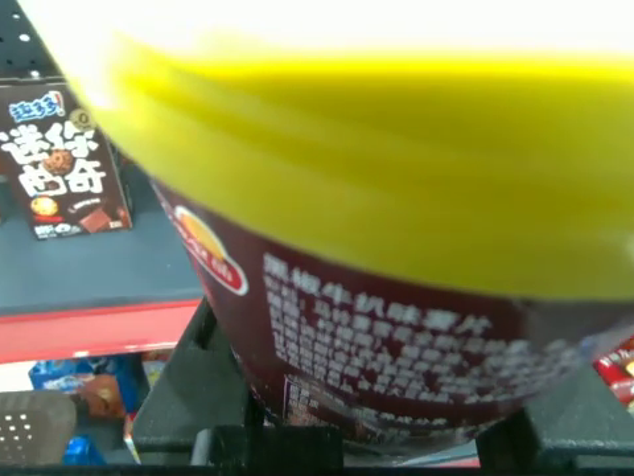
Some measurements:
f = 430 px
How much depth separates the surface at (99,343) from the surface at (94,410) (cm)? Roughly is fine. Answer in JSON. Answer: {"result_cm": 29}
Tell me how far it is between the surface at (99,343) and the surface at (56,217). Report lengths in cm. Roughly is fine. Answer in JSON. Answer: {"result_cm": 13}
depth from camera for the surface at (135,325)
Report lengths in cm. Roughly is fine. Answer in JSON. Answer: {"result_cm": 36}
From this vantage point, how far off is the surface at (27,165) (cm)? Roughly is fine. Answer in JSON. Answer: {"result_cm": 37}
How far away from the viewer does the surface at (32,226) sit (cm)? Roughly is fine. Answer in JSON. Answer: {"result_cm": 41}
Would you say the surface at (35,213) sits under 50 cm away from the camera? Answer in JSON. Answer: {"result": true}
How far back from the lens is the surface at (56,217) (cm)? Roughly is fine. Answer in JSON. Answer: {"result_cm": 40}
